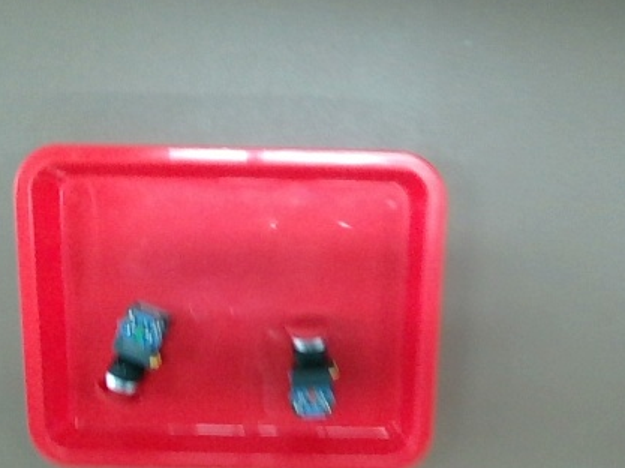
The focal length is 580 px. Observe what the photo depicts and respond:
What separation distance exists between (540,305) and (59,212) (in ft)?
1.344

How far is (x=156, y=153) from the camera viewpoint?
446mm

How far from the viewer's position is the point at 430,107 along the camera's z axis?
0.475m

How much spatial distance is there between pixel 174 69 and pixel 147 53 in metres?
0.024

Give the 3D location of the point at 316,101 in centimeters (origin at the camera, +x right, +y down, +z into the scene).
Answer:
(0.4, -10.5, 47.2)

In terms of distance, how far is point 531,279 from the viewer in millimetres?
490

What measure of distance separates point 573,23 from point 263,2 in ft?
0.808

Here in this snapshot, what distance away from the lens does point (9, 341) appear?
1.593ft

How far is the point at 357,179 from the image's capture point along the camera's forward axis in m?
0.475

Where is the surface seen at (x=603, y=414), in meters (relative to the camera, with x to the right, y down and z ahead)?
(0.257, 0.160, 0.502)

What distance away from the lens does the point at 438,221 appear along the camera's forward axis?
0.458 metres

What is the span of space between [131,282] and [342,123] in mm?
218

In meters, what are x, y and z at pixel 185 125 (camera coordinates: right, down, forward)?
(-0.102, -0.086, 0.472)

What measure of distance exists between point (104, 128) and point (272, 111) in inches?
5.33

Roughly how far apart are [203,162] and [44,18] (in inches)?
6.70

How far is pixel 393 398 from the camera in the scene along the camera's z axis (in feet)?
1.630

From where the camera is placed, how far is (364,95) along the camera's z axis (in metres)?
0.473

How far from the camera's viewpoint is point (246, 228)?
0.480 m
